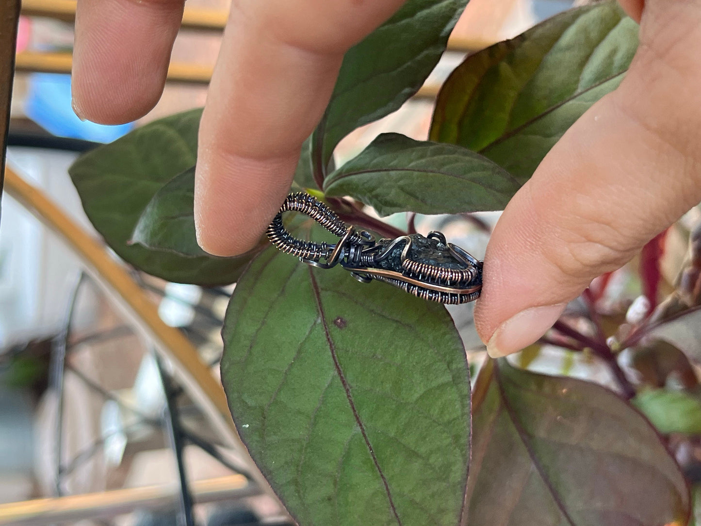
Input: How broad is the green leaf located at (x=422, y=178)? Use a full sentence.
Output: The true width of the green leaf located at (x=422, y=178) is 1.4cm.
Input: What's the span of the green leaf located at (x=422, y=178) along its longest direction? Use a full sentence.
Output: At full length, the green leaf located at (x=422, y=178) measures close to 3.8cm.
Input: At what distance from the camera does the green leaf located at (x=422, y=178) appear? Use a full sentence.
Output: Along the camera's viewing axis, the green leaf located at (x=422, y=178) is 15.2cm out.
